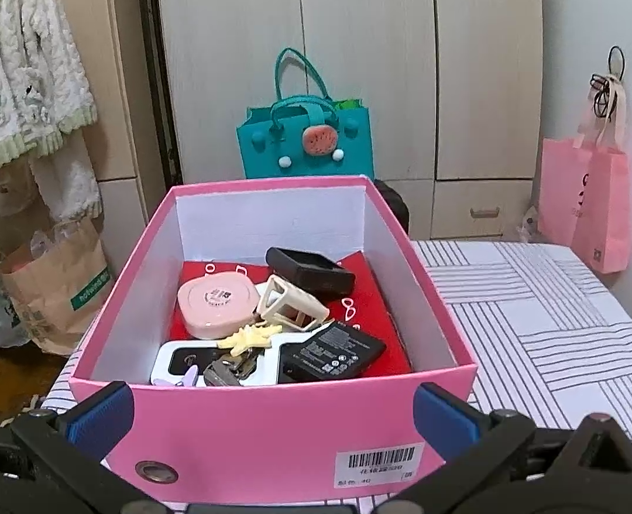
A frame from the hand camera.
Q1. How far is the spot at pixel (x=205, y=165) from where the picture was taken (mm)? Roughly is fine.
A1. 1152 mm

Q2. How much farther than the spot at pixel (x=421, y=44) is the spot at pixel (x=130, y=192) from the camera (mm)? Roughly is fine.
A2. 216 mm

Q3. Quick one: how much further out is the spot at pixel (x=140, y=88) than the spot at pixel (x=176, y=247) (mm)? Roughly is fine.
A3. 754 mm

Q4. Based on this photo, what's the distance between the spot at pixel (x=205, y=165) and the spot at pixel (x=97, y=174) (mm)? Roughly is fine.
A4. 390 mm

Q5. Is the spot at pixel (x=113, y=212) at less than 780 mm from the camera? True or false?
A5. False

